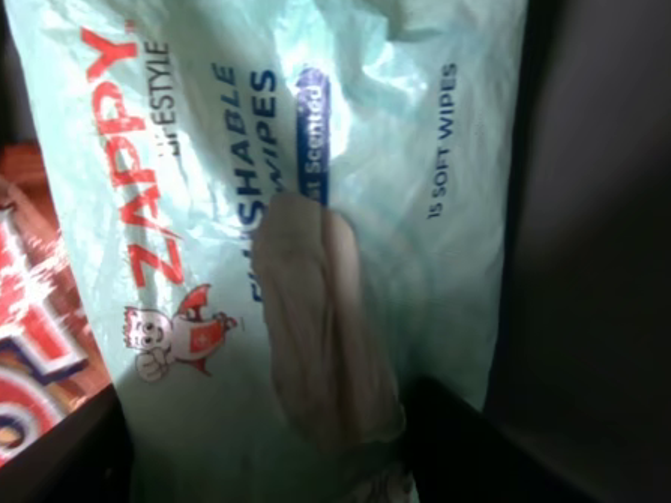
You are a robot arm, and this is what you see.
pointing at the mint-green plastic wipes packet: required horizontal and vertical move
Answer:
0.003 meters left / 0.061 meters up
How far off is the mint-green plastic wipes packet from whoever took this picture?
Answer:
0.067 meters
